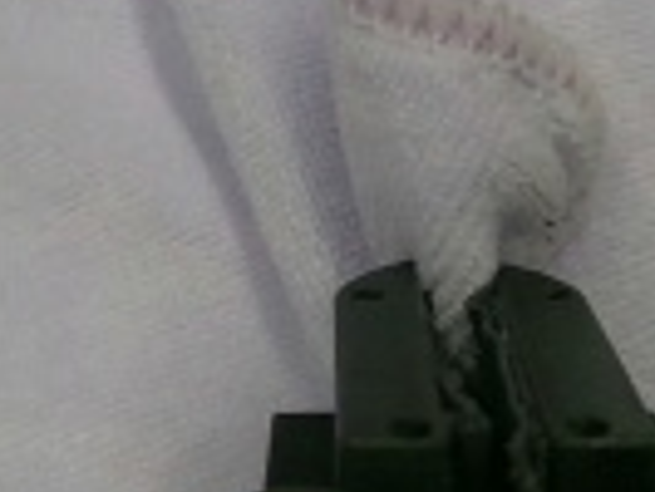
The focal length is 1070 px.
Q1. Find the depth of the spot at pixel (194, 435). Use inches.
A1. 5.9 inches.

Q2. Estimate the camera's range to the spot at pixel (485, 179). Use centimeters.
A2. 13.1 centimeters.

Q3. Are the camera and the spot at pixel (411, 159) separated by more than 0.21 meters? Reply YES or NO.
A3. NO.

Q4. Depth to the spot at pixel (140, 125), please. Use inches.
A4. 6.7 inches.

